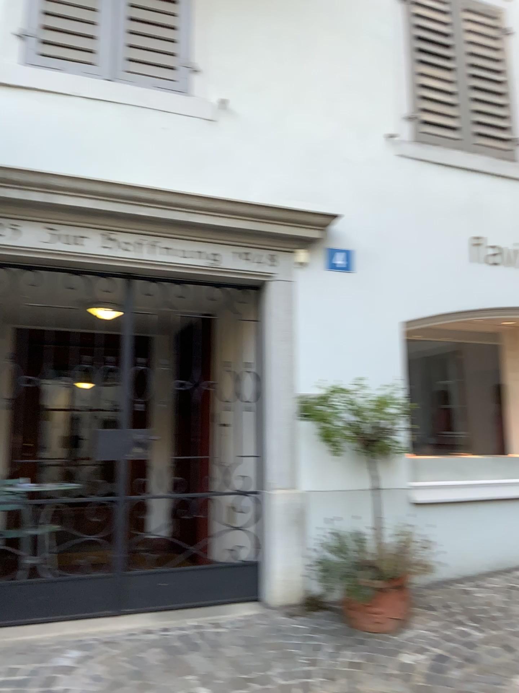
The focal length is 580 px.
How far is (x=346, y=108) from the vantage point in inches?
159

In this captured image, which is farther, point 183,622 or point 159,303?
point 159,303

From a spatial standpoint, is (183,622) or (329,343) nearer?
(183,622)

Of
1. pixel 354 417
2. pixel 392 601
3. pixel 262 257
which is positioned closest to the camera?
pixel 392 601

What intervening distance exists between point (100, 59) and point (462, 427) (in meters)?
3.37

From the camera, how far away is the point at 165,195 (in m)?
3.33

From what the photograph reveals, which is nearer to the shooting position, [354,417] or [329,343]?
[354,417]

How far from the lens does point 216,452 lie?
4.86m

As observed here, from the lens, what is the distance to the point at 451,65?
173 inches

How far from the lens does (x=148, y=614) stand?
10.6 feet

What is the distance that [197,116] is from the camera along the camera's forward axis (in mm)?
3646

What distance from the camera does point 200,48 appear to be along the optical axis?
3.77m

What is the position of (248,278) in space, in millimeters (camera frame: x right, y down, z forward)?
(-60, -374, 3598)

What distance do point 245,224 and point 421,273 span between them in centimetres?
131

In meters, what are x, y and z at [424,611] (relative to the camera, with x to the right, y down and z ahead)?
(0.95, 1.55, 3.29)

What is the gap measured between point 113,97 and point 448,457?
10.4 feet

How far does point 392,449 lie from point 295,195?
1.75m

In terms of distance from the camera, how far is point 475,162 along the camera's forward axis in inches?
169

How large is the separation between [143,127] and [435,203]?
2073 millimetres

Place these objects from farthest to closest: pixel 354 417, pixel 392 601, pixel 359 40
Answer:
1. pixel 359 40
2. pixel 354 417
3. pixel 392 601

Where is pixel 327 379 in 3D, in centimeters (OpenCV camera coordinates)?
(43, 25, 363)

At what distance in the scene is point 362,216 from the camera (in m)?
3.90

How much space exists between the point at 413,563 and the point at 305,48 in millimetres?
3376
